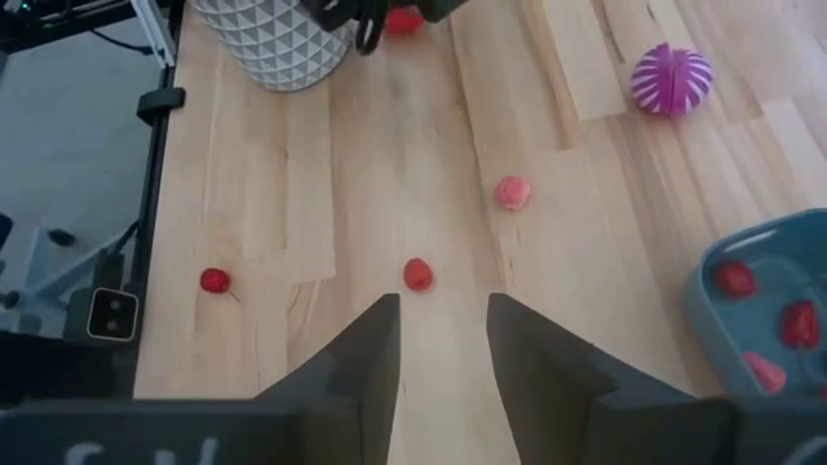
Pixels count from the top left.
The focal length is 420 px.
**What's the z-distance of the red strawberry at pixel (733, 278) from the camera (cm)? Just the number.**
28

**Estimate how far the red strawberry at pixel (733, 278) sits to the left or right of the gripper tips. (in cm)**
21 right

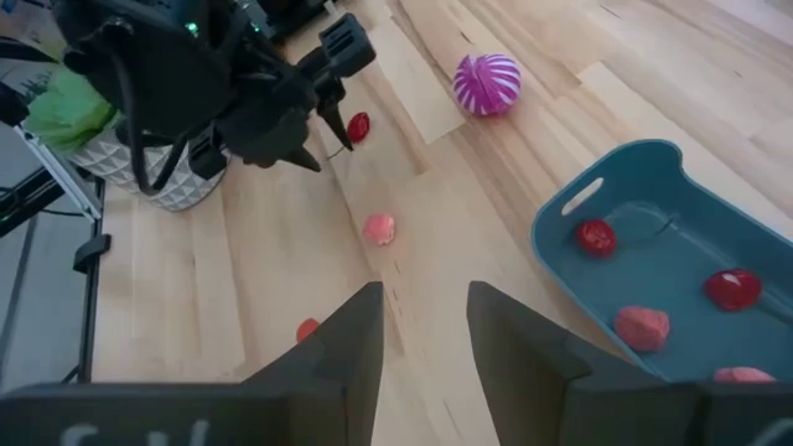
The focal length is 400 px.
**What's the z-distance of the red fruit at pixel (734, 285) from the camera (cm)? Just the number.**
22

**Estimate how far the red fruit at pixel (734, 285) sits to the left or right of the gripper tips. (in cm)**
18 right

